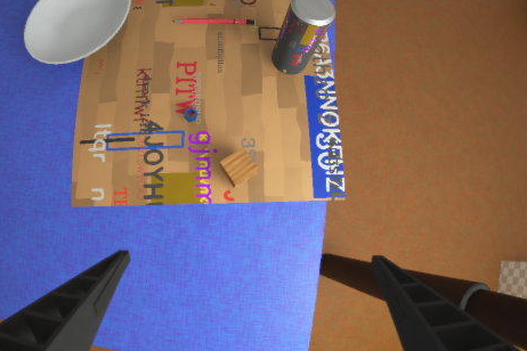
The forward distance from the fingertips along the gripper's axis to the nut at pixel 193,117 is 31.7 cm.
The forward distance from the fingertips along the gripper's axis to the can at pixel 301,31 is 27.8 cm.
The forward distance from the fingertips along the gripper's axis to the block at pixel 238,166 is 27.0 cm.
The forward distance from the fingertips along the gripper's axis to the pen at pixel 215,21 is 39.6 cm.
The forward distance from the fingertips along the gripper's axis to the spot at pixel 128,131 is 30.6 cm.
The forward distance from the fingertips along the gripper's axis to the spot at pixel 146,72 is 35.0 cm.
